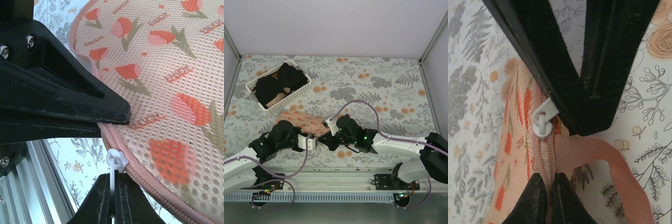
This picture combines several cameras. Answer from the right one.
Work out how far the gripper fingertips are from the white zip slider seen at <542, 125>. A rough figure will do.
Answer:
Approx. 0.03 m
